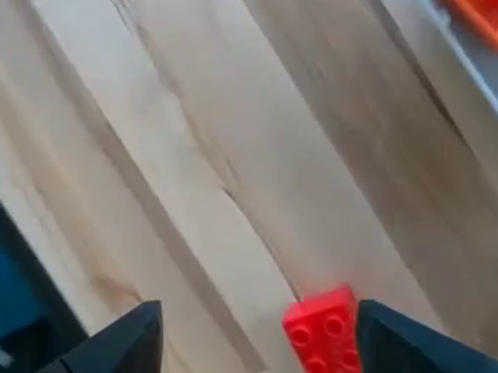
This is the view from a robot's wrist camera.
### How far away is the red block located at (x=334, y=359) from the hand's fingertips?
roughly 10.7 centimetres

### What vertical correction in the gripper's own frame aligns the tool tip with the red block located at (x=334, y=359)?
6.4 centimetres down

